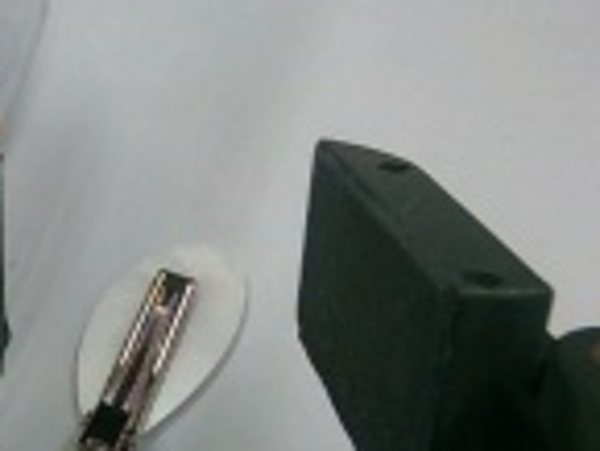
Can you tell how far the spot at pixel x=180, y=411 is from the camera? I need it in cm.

14.3 cm.

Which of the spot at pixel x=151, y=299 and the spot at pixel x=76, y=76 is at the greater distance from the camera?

The spot at pixel x=76, y=76.

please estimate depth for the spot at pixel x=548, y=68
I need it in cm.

20.0 cm.

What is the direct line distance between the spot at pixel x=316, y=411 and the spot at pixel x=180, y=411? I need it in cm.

2.2 cm.

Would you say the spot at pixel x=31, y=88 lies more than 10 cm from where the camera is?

Yes.

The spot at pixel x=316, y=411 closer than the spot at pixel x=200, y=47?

Yes.

